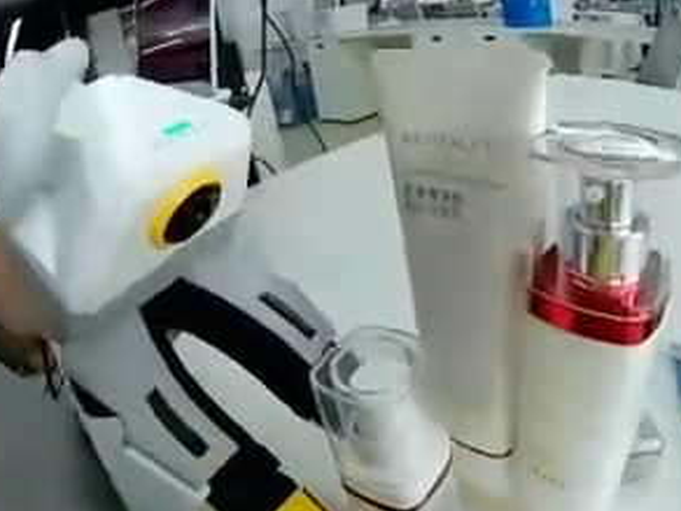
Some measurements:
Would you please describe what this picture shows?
A white device with a yellow-ringed dark lens sits beside several pale cosmetic-style containers, including a tall tube and a bottle with a red band, with white tables and cables in the background.
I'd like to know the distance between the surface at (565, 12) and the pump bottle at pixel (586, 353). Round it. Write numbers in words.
three hundred eighteen centimetres
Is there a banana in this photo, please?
No, there isn't.
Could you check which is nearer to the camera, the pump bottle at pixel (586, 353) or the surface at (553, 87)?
the pump bottle at pixel (586, 353)
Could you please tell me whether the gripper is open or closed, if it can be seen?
It can't be clearly seen.
